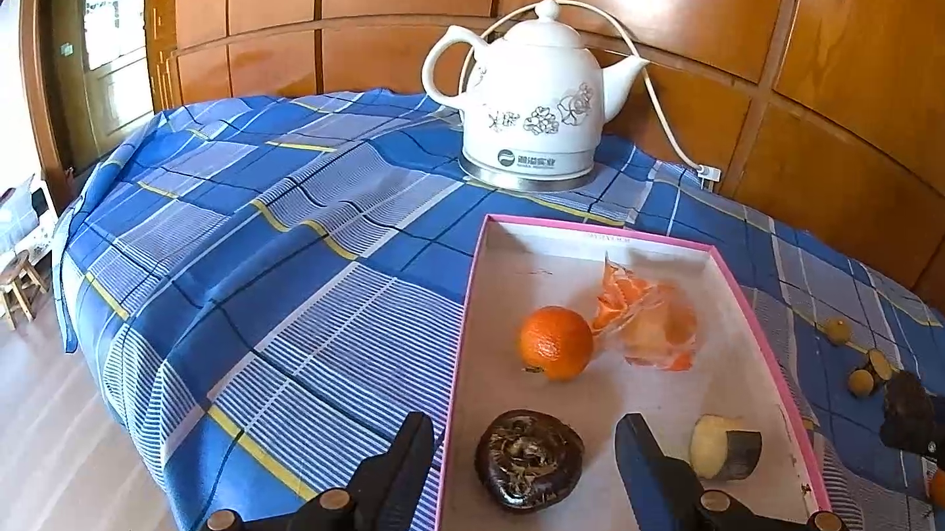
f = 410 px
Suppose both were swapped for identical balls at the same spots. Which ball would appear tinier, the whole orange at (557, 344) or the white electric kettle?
The white electric kettle
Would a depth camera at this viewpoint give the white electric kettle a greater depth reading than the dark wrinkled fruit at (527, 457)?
Yes
